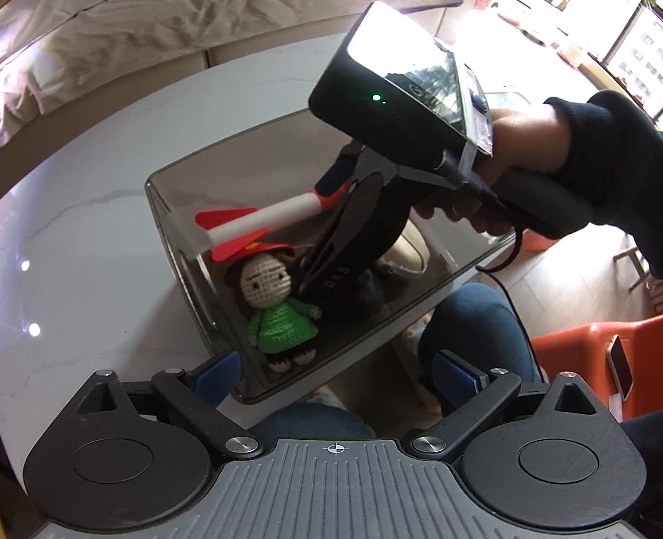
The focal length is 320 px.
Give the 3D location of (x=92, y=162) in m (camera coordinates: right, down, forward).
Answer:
(-0.409, -0.186, 0.405)

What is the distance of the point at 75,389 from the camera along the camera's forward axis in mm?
280

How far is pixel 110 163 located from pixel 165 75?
0.56 m

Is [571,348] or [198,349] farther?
[571,348]

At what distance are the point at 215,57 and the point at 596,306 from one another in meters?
1.62

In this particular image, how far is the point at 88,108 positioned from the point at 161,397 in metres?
1.02

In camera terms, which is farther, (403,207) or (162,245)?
(162,245)

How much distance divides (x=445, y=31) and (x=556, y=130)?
1.52 metres

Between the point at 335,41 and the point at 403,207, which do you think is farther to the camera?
the point at 335,41

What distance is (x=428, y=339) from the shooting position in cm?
37.0

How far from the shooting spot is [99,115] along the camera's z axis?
689mm

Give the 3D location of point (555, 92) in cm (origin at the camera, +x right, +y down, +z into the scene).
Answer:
(148.4, -119.6, 147.1)

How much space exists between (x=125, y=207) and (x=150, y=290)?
0.14 meters

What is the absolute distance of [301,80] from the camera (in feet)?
1.67

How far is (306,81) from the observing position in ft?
1.67

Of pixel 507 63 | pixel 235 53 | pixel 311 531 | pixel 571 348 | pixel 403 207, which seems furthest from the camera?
pixel 507 63

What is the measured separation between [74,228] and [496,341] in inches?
23.53

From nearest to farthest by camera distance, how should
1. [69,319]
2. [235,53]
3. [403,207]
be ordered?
[403,207] → [69,319] → [235,53]

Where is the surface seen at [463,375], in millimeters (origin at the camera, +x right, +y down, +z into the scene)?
(49, 39, 106)

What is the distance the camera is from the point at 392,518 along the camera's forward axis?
1.63 inches

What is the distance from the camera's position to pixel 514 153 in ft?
0.49

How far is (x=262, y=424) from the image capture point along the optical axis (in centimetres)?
29.3

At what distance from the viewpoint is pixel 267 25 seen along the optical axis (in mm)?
787
